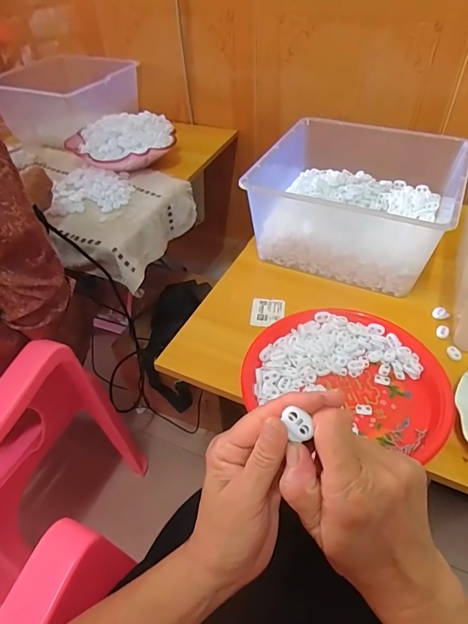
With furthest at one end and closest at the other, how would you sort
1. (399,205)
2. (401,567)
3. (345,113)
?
(345,113) → (399,205) → (401,567)

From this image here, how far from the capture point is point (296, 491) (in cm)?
22.8

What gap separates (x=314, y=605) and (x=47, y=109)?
3.520 feet

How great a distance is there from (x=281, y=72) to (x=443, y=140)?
426 mm

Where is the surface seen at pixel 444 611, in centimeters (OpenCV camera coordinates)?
(12.3, 17.4, 22.5)

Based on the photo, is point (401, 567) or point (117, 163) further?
point (117, 163)

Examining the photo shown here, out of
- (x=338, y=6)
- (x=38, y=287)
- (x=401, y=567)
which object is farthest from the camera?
(x=338, y=6)

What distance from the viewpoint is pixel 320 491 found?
0.229 metres

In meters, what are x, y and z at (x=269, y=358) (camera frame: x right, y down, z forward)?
(0.046, 0.061, 0.516)

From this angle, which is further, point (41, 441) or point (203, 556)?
point (41, 441)

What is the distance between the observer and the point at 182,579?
25.6 centimetres

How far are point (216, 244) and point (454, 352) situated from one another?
91.3cm

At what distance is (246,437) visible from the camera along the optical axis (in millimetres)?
259

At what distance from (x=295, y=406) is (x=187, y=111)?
1.027 metres

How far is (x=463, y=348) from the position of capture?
0.530 meters

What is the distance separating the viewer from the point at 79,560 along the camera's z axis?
0.370 m

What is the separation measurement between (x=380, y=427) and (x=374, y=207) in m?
0.440

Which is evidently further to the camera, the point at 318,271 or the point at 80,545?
the point at 318,271

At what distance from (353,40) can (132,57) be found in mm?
555

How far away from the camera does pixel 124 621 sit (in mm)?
261

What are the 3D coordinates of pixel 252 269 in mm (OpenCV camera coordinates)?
(32, -72, 685)

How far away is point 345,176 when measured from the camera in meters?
0.758

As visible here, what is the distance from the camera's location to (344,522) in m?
0.218
